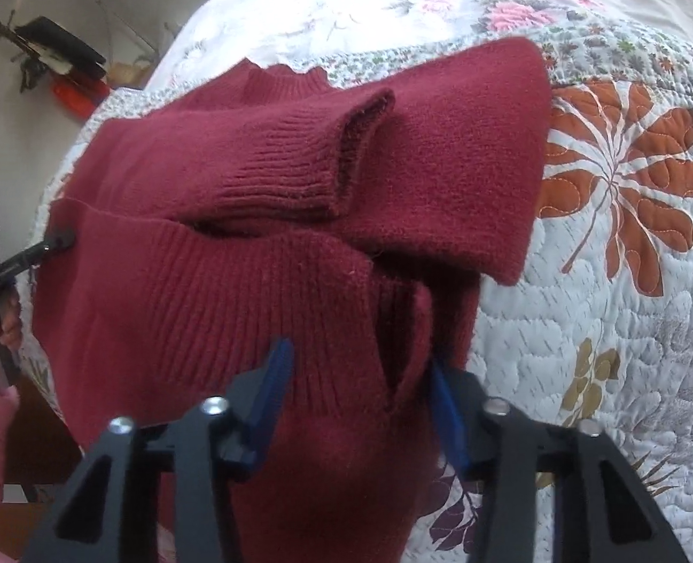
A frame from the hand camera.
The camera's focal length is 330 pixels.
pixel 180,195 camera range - 16.5 centimeters
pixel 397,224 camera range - 11.6 centimeters
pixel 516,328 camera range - 12.4 centimeters
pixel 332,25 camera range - 53.3 centimeters
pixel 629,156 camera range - 13.0 centimeters
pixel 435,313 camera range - 11.5 centimeters
